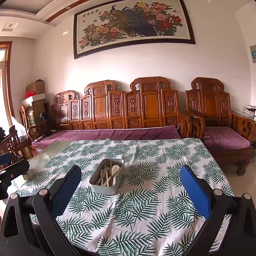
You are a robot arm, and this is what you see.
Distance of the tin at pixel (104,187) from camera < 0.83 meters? yes
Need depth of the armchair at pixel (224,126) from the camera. The depth is 126.6 centimeters.
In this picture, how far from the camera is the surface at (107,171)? 58.8 centimeters or so.
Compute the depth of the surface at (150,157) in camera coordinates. It's roughly 70.3 centimeters from the lens.
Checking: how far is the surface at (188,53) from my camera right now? Its depth is about 125.9 centimeters.
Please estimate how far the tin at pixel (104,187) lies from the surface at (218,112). My estimate is 162.1 centimeters.
